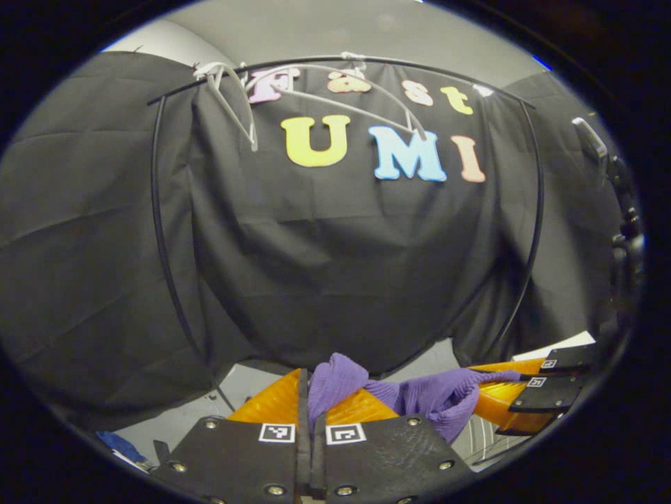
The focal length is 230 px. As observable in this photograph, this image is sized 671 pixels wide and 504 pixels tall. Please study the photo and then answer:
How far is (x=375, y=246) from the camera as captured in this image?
3.021 ft

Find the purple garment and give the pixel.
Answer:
(418,395)

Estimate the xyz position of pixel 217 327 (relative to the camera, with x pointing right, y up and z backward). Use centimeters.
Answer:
(-61.8, -45.9, -100.6)

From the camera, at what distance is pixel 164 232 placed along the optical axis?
2.516ft

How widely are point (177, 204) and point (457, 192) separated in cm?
131.4

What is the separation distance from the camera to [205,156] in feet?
2.82

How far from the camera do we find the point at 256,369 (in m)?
1.07

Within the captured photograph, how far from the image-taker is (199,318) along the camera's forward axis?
0.93 metres

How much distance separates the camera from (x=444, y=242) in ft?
3.11

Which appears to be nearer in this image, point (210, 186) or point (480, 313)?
point (210, 186)

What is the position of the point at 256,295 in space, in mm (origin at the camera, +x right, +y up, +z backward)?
(-370, -235, -986)

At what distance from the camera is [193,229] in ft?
3.01

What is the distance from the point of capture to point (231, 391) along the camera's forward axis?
92.5 cm

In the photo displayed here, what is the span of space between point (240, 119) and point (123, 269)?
3.120ft

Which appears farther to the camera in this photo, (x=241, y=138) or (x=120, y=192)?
(x=241, y=138)

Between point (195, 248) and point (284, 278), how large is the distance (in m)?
0.48

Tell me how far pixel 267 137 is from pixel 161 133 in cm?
54.0

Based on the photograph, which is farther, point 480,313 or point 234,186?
point 480,313
